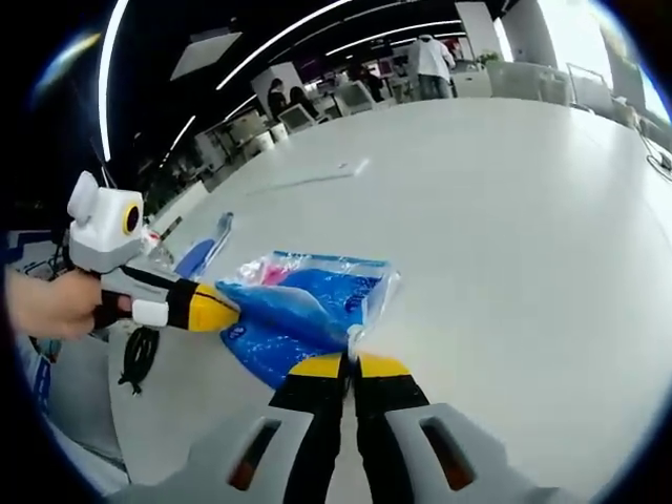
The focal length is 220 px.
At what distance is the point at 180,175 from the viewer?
365.4cm

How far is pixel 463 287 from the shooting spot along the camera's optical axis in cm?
12.9

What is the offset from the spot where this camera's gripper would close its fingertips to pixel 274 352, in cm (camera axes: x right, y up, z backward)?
(-6.2, -1.2, -1.1)

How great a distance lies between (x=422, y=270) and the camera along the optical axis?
0.151m

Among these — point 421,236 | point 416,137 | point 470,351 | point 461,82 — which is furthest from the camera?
point 461,82

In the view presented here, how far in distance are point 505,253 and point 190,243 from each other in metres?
0.554

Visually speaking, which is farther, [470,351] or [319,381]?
[470,351]

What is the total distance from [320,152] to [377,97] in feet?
7.331

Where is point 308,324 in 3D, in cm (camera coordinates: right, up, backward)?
(-2.3, -4.1, -12.8)

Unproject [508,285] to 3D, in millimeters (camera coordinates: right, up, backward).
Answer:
(105, -19, -115)

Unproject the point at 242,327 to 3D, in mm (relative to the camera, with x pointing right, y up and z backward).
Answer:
(-86, -59, -162)

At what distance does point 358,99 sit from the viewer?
204.6 cm

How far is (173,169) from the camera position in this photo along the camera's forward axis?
350.8 cm

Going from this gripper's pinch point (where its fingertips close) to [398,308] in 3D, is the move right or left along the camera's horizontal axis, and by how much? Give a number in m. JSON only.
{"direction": "right", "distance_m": 0.022}

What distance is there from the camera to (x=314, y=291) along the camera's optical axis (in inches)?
6.37

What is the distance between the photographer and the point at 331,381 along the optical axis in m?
0.078

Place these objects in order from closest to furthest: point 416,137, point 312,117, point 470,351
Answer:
point 470,351, point 416,137, point 312,117

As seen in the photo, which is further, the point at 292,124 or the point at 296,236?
the point at 292,124

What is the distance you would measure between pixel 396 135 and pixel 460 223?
300 millimetres

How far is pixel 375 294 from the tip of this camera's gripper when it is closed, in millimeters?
36

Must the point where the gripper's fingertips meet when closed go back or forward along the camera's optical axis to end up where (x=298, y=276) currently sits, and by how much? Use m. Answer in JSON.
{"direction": "forward", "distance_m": 0.052}

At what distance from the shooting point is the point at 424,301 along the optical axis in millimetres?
134

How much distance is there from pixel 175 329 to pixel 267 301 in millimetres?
192

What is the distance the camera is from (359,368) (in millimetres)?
91

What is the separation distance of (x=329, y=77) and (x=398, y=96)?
3.979 feet

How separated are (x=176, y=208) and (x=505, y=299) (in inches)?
89.40
